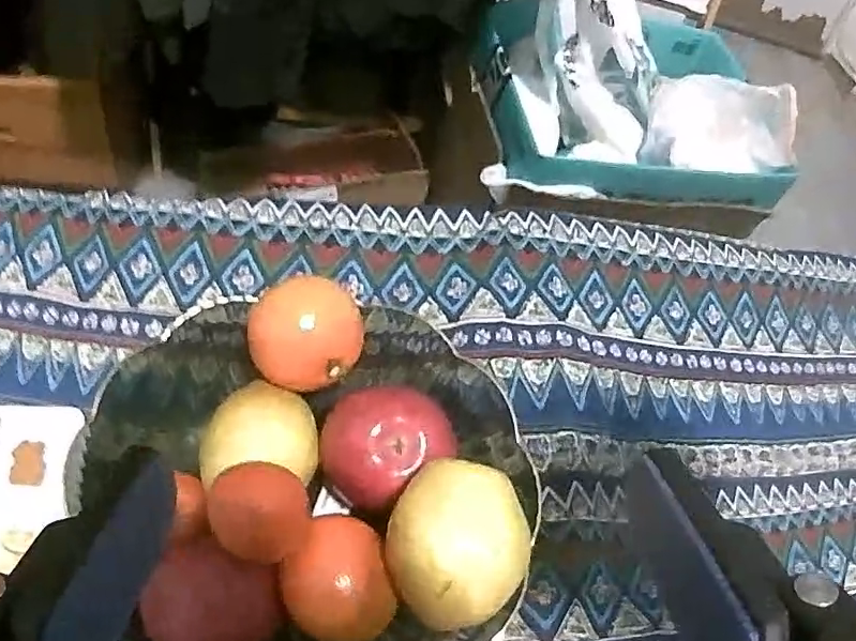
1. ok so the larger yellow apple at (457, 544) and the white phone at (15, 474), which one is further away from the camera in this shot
The white phone
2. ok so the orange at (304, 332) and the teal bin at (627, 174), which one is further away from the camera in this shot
The teal bin
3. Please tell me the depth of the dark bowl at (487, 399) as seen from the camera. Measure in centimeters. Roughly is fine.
36 cm
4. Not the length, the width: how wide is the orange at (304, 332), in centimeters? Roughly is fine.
6 cm
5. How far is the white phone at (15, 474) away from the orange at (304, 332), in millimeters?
197 mm
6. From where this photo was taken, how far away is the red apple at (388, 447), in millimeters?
321 mm
